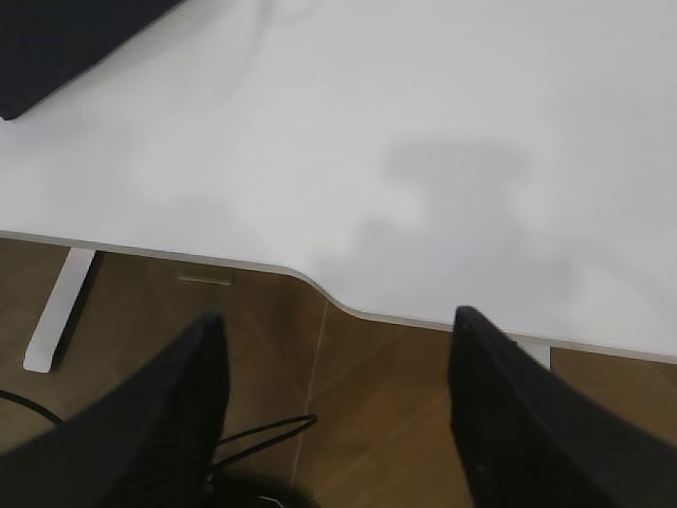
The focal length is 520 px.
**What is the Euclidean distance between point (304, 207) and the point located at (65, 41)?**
Point (304, 207) and the point located at (65, 41) sit about 9.6 inches from each other.

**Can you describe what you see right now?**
I see a mostly bare white tabletop with a dark object at its upper left corner, a brown floor with black cables below it, and two blurry dark gripper fingers in the foreground.

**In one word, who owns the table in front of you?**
Unknown

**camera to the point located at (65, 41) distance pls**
The point located at (65, 41) is at a depth of 17.0 inches.

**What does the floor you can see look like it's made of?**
Wood or wood-look laminate

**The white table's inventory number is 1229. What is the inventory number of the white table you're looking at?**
1229

